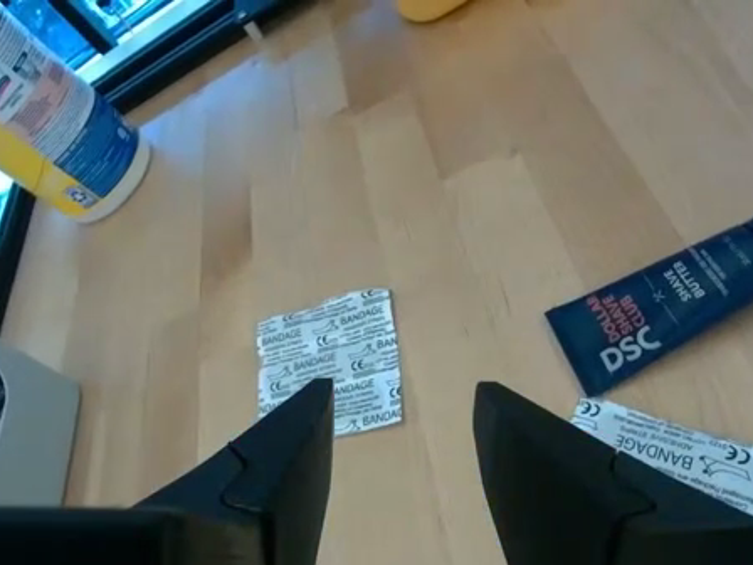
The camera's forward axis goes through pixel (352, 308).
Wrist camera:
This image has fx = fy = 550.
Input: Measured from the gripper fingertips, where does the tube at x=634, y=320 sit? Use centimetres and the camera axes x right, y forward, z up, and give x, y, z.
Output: (10.9, 11.9, 1.4)
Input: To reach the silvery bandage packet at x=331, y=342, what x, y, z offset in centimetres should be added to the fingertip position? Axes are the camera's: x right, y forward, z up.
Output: (-2.2, 20.5, -0.1)
